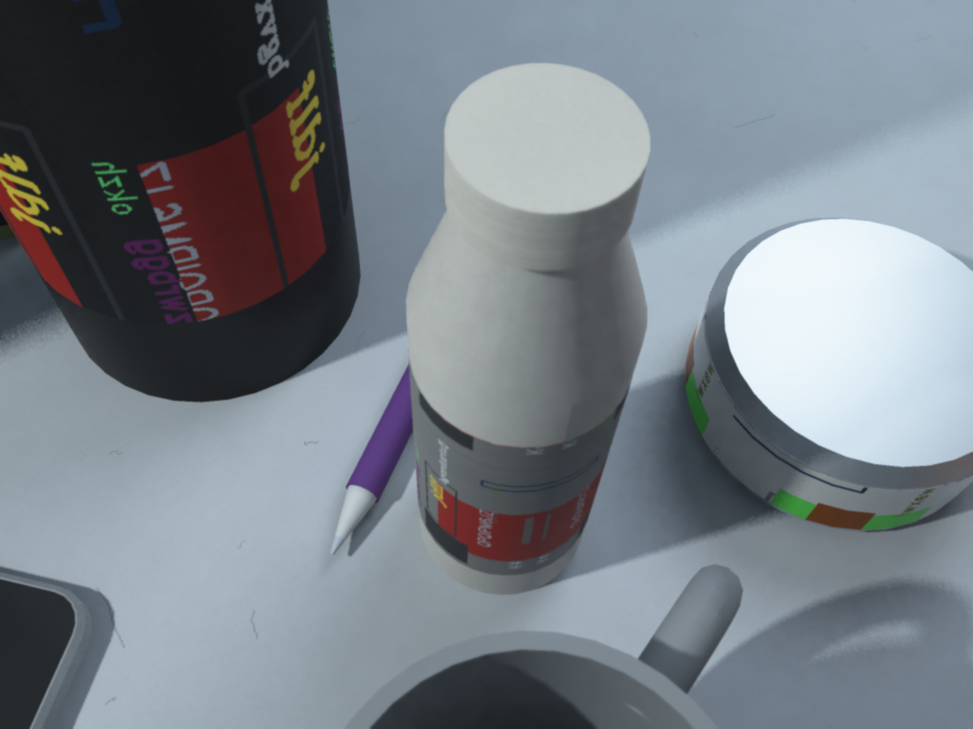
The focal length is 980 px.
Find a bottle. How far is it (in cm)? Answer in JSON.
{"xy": [525, 321], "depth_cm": 15.5}
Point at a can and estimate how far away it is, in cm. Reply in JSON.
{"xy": [838, 373], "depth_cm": 24.8}
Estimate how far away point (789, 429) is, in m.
0.240
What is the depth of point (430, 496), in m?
0.221
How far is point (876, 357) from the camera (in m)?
0.251
